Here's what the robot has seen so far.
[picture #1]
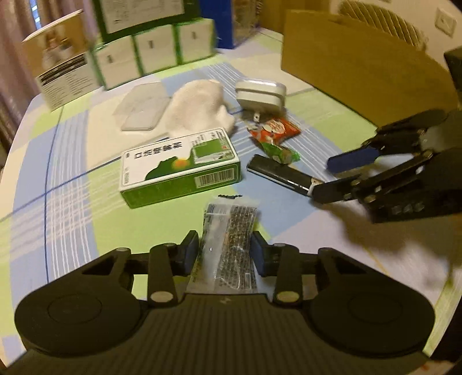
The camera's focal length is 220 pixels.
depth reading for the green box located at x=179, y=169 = 19.1 cm
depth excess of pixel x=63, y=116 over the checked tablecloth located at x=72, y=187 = 10.1 cm
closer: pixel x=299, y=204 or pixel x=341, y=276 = pixel x=341, y=276
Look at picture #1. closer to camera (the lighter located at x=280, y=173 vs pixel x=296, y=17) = the lighter located at x=280, y=173
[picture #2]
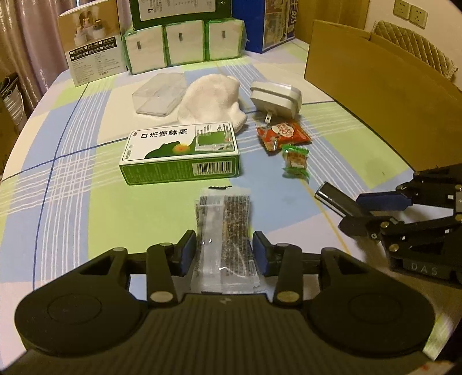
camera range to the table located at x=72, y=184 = 20.7 cm
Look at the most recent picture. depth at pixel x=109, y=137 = 25.7 cm
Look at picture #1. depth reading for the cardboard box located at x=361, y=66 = 23.7 cm
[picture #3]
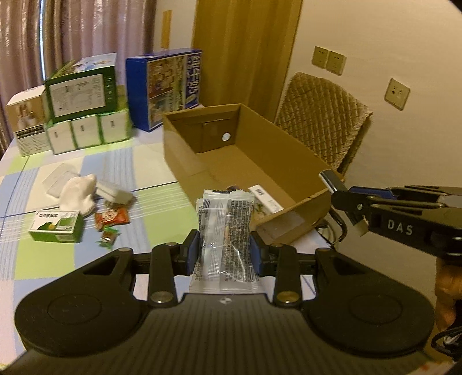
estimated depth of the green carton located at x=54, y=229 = 29.6 cm
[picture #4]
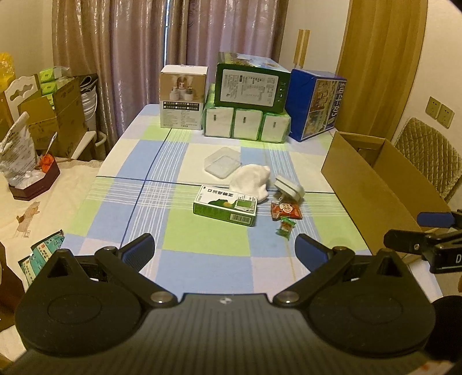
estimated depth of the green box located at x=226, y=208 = 38.7 cm
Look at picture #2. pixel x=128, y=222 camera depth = 18.1 cm
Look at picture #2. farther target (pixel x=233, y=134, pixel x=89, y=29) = pixel x=89, y=29
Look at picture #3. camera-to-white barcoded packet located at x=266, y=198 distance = 41.8 cm
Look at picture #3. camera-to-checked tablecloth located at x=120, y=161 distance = 50.6 cm
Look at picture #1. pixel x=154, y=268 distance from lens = 7.8 cm
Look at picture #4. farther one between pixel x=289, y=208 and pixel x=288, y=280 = pixel x=289, y=208
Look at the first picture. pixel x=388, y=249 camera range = 15.9 cm
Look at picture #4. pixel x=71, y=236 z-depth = 31.8 cm
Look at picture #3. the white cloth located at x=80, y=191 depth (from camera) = 36.0 cm
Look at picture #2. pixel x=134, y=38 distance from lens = 32.1 cm
